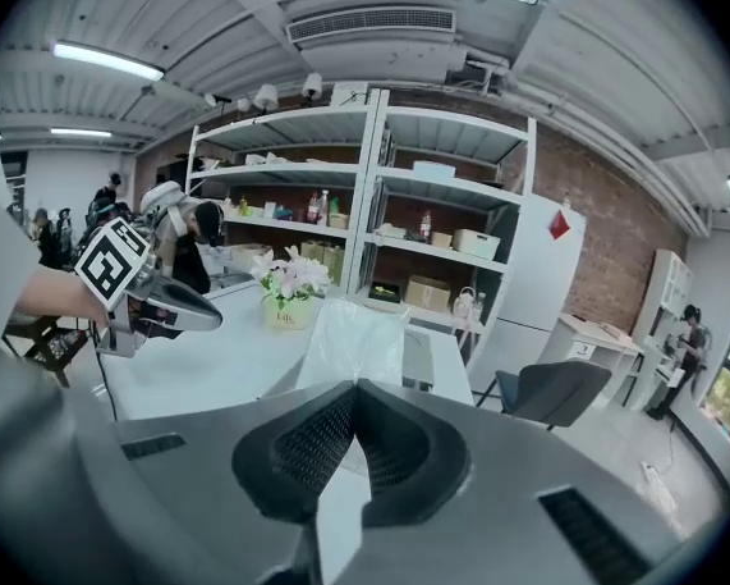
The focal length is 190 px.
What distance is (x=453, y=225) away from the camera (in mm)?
1601

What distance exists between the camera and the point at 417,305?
51.12 inches

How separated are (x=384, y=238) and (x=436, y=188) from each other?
1.756 ft

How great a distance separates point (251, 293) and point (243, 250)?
1.23 meters

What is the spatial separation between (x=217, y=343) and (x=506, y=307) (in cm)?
151.8

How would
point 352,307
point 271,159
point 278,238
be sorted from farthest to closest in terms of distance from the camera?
point 278,238
point 271,159
point 352,307

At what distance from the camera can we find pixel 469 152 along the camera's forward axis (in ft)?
4.24

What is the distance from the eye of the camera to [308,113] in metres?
1.03

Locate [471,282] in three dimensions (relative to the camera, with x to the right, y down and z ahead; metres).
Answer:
(0.972, -0.089, 1.658)

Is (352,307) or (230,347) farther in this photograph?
(230,347)

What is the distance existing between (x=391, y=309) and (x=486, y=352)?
2.590 feet

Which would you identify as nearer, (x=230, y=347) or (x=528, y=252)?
(x=230, y=347)

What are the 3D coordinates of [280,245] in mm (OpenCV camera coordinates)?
(-952, -534, 2033)

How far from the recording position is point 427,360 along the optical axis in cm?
37.8

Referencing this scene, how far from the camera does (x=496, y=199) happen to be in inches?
38.91

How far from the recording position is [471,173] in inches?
56.22

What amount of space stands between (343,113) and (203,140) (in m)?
1.59

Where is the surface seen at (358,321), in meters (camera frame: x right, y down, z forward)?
(-0.005, 0.022, 0.142)

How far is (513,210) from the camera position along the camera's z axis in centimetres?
103.6

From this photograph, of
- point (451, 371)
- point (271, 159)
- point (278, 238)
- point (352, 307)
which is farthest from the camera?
point (278, 238)

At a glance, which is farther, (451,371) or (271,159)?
(271,159)

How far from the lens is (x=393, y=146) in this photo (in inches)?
56.38

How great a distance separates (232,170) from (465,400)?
6.696ft
